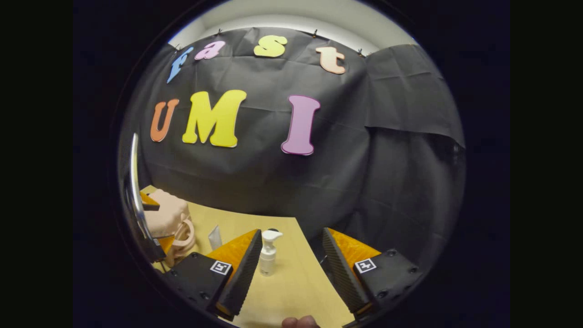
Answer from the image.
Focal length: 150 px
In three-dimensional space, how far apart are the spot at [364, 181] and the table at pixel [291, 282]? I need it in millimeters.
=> The distance is about 783 millimeters.
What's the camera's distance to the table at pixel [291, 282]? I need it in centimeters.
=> Around 36 centimeters.
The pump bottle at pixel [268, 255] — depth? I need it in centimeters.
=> Roughly 35 centimeters.
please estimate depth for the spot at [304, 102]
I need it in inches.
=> The spot at [304, 102] sits about 26 inches away.
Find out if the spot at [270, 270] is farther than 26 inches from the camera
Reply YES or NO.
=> NO
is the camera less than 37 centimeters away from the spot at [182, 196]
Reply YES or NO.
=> NO
